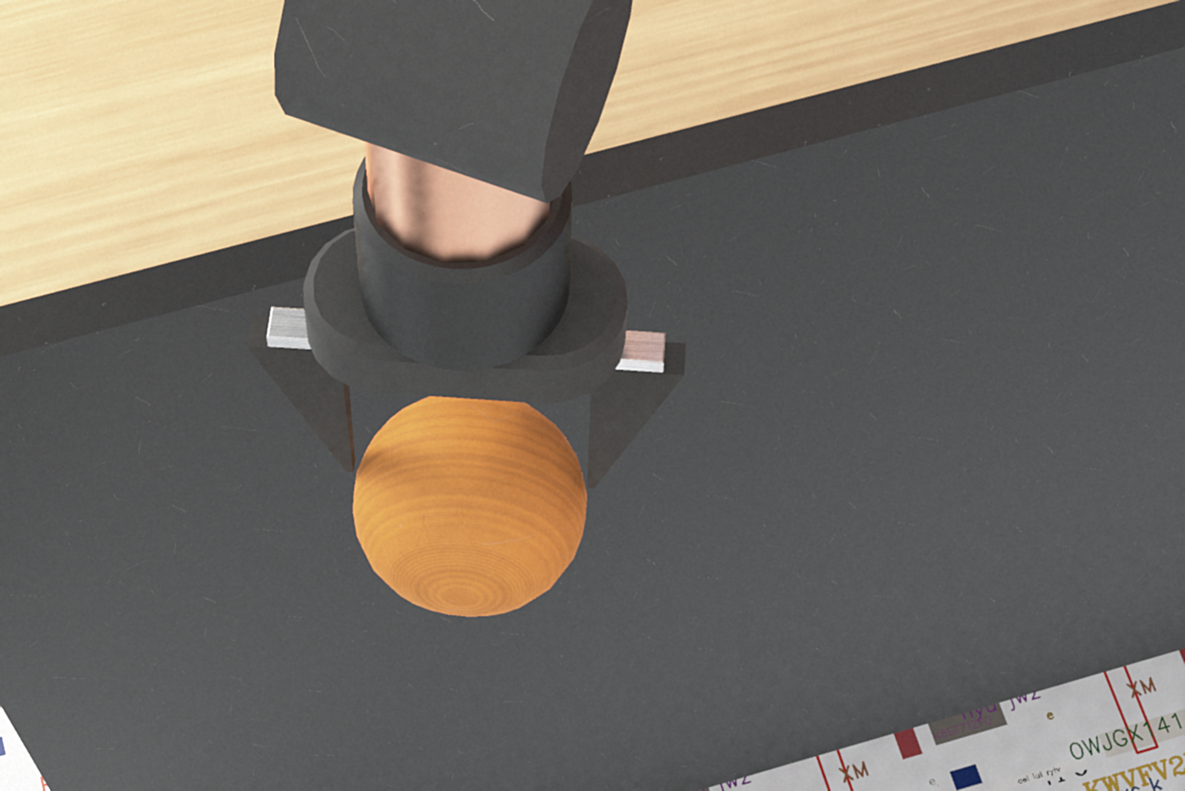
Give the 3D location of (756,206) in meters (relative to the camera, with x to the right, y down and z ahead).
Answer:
(0.063, -0.072, 1.045)

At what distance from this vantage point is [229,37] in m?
1.215

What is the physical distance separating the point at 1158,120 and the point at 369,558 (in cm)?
36.6

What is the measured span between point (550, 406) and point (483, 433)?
21.9cm

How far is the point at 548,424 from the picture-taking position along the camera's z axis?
3.131ft

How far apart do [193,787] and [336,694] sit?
0.116 metres

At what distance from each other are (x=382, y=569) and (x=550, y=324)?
0.468ft

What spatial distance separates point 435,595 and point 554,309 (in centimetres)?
14.5

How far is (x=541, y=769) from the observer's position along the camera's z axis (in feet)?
5.233

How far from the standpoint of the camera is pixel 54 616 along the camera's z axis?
119.2cm

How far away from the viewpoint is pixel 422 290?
0.812 m

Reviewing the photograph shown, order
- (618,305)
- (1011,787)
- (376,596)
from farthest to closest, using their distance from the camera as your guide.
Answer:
(1011,787) > (376,596) > (618,305)

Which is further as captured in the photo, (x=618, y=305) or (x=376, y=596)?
(x=376, y=596)

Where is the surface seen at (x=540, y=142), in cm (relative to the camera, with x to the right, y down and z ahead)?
(-1.4, -6.7, 72.9)

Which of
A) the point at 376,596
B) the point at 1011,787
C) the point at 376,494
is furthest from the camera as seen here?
the point at 1011,787

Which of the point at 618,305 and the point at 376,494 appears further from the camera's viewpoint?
the point at 376,494

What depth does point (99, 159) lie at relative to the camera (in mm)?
1188

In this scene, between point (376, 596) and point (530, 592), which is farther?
point (376, 596)

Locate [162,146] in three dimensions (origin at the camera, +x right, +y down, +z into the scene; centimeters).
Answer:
(-18.7, -10.8, 119.1)

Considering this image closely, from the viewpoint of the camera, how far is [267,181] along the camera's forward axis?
3.883ft

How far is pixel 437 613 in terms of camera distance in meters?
1.325

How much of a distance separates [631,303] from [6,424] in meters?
0.247

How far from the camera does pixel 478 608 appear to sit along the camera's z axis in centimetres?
95.2
